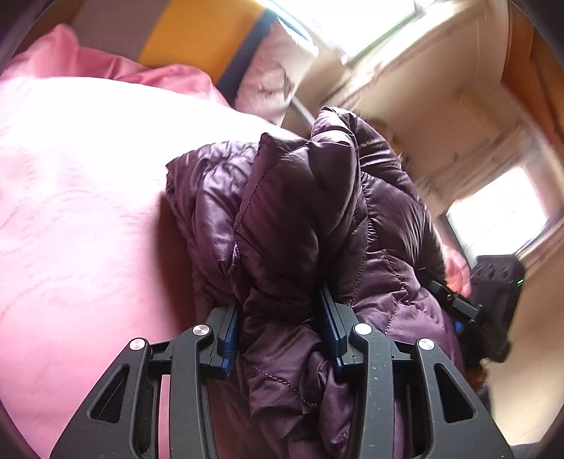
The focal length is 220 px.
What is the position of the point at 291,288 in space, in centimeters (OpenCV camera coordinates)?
(0.4, 2.6, 10.5)

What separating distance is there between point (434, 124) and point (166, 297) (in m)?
3.146

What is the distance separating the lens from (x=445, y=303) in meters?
0.142

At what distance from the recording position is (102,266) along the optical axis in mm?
109

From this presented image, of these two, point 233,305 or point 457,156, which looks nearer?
point 233,305

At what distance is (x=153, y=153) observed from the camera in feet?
0.634

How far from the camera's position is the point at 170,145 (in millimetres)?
216

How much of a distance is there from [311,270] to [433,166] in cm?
301.7

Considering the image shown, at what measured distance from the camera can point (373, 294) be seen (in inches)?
4.68

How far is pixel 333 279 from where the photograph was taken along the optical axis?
0.117 meters

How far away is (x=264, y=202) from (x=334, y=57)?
5.568 ft

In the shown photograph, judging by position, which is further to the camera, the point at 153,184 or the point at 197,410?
the point at 153,184

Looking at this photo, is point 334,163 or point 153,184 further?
point 153,184

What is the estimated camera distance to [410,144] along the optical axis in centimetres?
232.7

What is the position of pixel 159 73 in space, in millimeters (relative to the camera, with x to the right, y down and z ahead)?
(-429, -561, 497)

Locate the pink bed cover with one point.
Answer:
(78,198)

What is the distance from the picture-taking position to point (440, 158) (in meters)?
2.131

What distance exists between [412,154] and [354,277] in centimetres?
299.7
